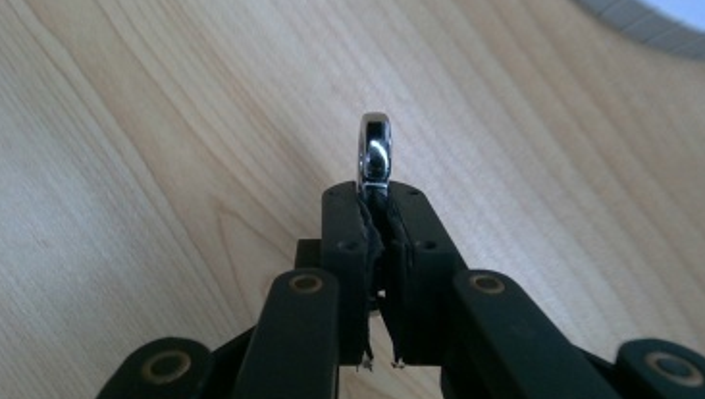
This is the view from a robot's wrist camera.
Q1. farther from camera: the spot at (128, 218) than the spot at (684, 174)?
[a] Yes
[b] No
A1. b

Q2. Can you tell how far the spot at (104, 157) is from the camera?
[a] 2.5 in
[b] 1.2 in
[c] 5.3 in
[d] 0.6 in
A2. c

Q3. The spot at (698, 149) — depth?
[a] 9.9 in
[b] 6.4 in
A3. b

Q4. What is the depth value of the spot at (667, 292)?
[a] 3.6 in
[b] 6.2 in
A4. b

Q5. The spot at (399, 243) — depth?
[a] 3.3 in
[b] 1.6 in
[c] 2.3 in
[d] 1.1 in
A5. a

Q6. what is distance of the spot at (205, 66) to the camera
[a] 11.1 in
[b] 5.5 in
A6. b

